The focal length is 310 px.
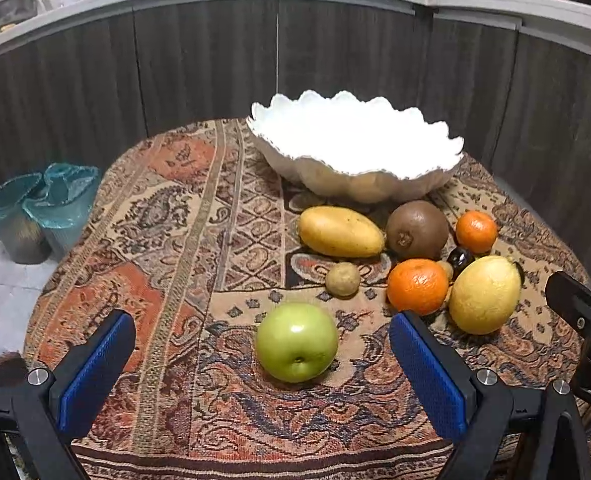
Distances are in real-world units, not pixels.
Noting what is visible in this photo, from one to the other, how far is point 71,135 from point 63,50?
0.291 meters

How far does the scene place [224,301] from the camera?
0.728 ft

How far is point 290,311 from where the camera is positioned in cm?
16.9

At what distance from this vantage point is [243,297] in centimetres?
22.6

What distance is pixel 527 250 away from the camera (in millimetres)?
286

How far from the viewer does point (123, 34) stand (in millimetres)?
616

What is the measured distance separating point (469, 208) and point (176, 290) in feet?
1.135

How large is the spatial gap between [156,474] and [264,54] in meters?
0.870

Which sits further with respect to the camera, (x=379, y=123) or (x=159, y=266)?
(x=379, y=123)

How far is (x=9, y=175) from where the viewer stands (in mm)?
812

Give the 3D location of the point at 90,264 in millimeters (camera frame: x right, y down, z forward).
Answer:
(-181, 25, 231)

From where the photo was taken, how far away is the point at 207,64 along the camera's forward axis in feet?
2.357

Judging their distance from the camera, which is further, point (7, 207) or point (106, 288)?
point (7, 207)

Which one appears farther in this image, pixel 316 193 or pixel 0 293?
pixel 0 293

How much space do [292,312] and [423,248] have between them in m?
0.139

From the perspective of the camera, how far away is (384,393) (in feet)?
0.563

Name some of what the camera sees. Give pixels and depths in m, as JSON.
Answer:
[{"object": "table", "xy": [175, 254], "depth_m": 0.253}, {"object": "green apple", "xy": [296, 348], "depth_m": 0.157}]

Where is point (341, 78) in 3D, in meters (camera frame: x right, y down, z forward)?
(0.140, -0.451, 0.786)
